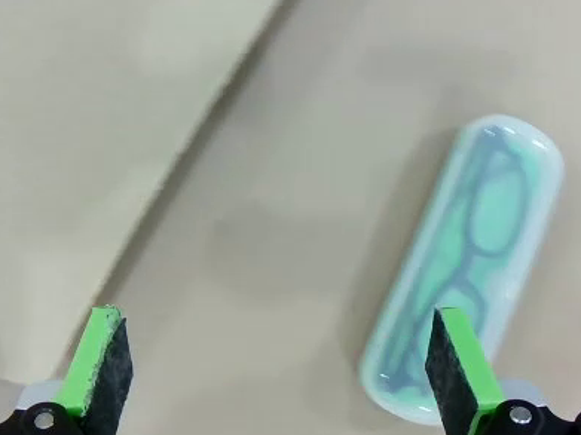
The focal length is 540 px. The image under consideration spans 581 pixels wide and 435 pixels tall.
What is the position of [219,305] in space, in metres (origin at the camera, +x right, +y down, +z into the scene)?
(-0.034, 0.042, 0.256)

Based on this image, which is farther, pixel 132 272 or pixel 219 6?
pixel 132 272

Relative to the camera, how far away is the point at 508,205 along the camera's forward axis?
0.842ft

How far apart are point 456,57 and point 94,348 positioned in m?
0.24

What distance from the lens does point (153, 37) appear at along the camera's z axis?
0.20m

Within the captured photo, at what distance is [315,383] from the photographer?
0.873 feet

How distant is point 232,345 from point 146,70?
0.14 meters

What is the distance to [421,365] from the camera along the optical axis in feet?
0.83

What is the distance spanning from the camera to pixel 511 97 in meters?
0.28

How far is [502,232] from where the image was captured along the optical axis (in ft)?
0.84

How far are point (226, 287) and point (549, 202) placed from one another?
0.569 feet

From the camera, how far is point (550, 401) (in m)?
0.29

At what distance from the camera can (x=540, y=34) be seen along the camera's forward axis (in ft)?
0.94

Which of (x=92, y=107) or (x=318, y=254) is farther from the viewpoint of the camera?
(x=318, y=254)

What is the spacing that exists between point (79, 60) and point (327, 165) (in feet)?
0.43

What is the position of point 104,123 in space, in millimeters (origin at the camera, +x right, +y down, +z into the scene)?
(-73, -36, 200)
